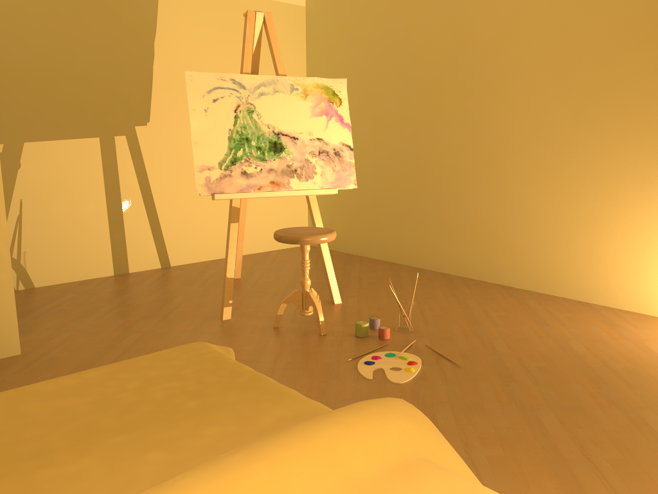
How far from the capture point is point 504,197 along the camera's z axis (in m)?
4.07

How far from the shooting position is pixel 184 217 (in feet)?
16.0

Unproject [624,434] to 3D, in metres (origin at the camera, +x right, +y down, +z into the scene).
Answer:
(1.06, 0.67, 2.04)

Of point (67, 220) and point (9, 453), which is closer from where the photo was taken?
point (9, 453)

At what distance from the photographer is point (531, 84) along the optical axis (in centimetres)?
381

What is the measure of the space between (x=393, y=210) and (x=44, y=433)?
392 cm

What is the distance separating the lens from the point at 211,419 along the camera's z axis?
4.18 ft

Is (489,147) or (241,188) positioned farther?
(489,147)

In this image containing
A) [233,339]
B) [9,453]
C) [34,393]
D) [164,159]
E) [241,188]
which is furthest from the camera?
[164,159]

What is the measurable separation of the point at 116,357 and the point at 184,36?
115 inches

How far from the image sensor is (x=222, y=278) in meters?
4.40

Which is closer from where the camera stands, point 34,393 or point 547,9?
point 34,393

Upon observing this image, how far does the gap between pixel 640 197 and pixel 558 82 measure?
901 millimetres

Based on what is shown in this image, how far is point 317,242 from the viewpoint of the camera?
3.01 metres

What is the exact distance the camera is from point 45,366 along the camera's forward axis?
2.68 meters

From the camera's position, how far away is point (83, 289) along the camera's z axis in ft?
13.5

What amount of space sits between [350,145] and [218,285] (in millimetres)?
1421

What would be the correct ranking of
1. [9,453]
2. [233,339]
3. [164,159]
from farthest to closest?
[164,159] > [233,339] > [9,453]

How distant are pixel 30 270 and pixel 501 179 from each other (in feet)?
11.3

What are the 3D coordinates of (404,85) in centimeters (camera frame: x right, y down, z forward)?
(61, -131, 463)

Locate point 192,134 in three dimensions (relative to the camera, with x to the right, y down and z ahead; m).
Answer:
(-0.79, -0.65, 3.28)

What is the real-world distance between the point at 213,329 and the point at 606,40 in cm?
288

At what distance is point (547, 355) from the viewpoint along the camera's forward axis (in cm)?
280
